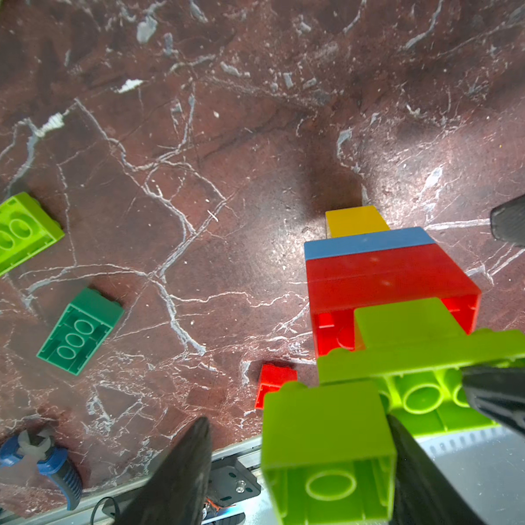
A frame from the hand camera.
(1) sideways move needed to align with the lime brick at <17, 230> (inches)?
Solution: 7.0in to the left
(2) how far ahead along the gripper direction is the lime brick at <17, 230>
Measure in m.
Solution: 0.114m
